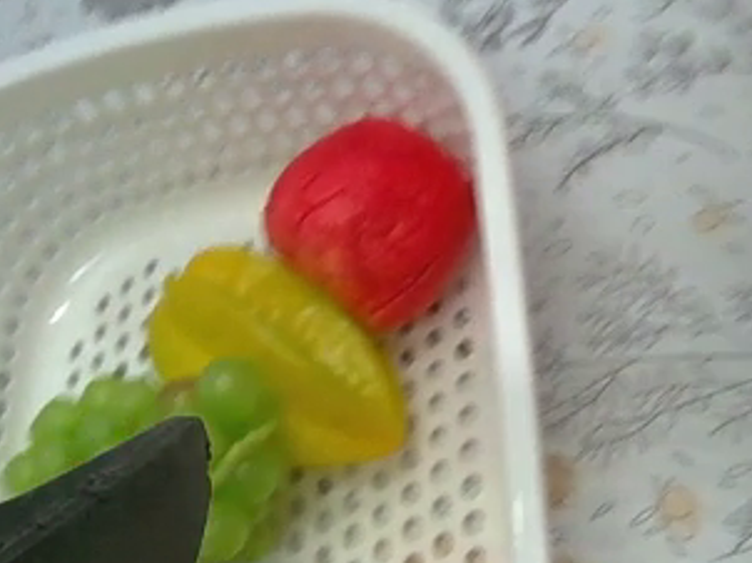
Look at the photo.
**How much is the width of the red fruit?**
about 0.061 m

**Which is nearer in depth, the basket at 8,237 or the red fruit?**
the red fruit

